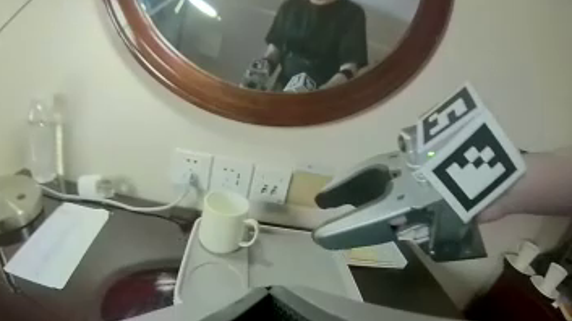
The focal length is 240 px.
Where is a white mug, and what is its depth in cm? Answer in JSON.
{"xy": [226, 211], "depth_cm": 44.6}
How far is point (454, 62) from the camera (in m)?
0.512
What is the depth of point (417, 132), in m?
0.201
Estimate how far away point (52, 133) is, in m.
0.486
